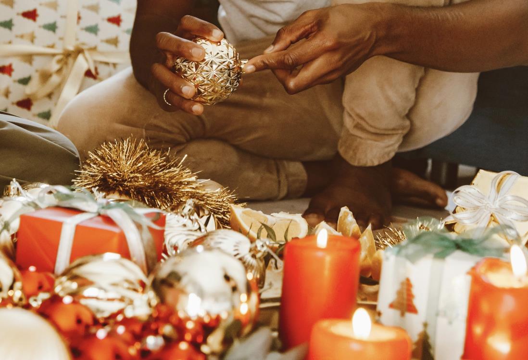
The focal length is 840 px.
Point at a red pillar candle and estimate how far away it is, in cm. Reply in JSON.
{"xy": [317, 284], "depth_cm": 72.8}
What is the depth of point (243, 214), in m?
1.03
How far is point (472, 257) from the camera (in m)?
0.71
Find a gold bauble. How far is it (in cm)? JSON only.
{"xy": [208, 293], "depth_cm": 66.5}
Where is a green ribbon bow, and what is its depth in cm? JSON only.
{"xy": [446, 242], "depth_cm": 73.5}
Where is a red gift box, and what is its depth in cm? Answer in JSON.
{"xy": [83, 241], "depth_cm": 75.5}
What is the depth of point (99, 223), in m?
0.76
